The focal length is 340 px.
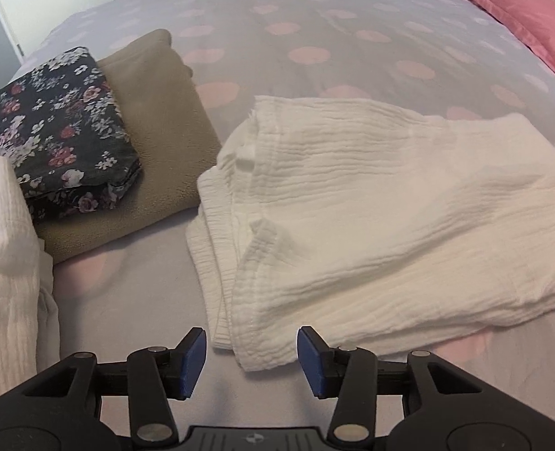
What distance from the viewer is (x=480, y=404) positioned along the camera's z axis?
6.0 centimetres

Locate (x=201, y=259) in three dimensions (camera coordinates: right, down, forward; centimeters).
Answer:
(-6.4, 2.8, 27.9)

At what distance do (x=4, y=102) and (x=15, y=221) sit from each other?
0.909 ft

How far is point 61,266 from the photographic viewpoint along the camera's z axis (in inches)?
11.16

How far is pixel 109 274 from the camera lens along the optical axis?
279 mm

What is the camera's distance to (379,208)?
26.3cm

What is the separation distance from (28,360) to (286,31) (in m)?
0.670

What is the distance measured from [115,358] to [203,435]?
221 millimetres

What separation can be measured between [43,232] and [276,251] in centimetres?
22.3

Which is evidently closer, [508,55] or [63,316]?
[63,316]

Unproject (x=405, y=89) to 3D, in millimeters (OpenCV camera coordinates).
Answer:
(194, -209, 454)

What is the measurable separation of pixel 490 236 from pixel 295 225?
0.572 ft

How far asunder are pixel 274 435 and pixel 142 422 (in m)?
0.029

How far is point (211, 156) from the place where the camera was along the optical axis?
29.4cm

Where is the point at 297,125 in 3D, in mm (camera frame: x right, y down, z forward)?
(19, -90, 292)

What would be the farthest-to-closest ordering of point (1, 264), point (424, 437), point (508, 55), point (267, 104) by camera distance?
1. point (508, 55)
2. point (267, 104)
3. point (1, 264)
4. point (424, 437)

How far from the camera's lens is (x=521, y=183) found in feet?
0.931

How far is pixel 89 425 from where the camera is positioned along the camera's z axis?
0.171 ft

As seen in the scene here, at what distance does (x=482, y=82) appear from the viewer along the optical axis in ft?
1.620

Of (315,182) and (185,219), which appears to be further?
(185,219)

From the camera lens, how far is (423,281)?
230 mm

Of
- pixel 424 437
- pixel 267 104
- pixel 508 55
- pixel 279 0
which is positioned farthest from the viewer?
pixel 279 0
